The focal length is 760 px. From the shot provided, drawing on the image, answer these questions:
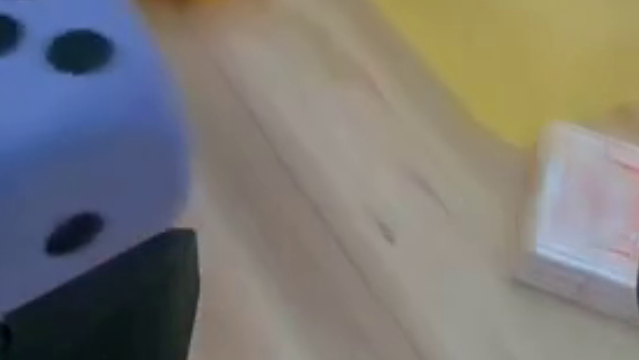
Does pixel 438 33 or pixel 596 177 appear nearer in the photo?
pixel 596 177

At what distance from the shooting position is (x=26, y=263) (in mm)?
196

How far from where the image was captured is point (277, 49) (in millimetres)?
314

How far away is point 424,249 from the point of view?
10.46 inches

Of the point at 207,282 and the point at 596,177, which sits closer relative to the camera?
the point at 207,282

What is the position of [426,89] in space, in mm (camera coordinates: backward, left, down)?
(-314, -45, -38)

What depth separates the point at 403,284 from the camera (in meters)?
0.256

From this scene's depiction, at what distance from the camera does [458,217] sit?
27.7cm

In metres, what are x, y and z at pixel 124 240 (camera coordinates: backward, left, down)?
(-0.210, 0.053, 0.016)

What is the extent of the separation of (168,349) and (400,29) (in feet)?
0.844

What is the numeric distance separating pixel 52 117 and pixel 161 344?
0.100 meters

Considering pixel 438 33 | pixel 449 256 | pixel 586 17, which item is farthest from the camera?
pixel 586 17

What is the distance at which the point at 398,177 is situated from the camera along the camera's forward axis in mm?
284

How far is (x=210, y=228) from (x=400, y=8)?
0.441 feet

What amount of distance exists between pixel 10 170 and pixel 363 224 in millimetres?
129

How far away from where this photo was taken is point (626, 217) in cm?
26.5

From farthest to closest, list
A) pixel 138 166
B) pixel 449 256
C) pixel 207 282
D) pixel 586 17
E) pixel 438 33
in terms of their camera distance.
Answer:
pixel 586 17 → pixel 438 33 → pixel 449 256 → pixel 207 282 → pixel 138 166

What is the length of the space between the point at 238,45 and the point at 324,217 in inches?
3.52

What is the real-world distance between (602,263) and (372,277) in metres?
0.077

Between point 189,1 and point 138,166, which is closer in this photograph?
point 138,166

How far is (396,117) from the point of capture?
11.89 inches

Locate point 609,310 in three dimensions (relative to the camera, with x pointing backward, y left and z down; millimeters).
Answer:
(-257, -99, 44)

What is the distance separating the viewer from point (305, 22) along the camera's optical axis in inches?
12.88
